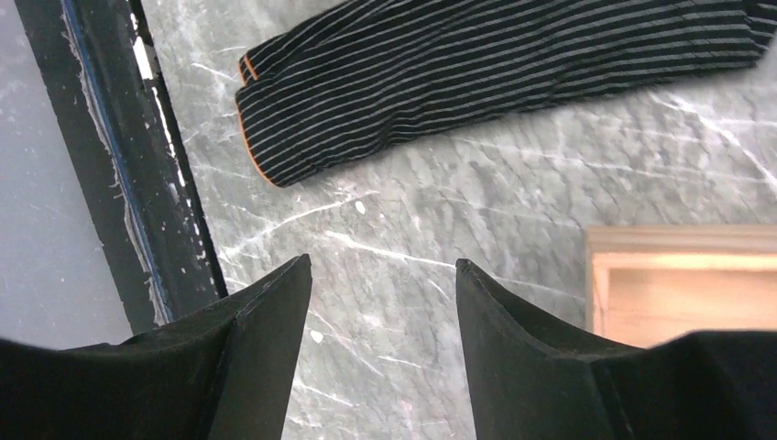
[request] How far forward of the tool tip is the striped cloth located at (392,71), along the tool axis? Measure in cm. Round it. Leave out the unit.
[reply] 11
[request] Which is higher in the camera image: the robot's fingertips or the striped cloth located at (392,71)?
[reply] the striped cloth located at (392,71)
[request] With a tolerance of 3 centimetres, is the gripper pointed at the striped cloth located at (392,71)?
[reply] yes
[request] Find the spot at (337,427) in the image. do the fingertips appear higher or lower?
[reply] higher
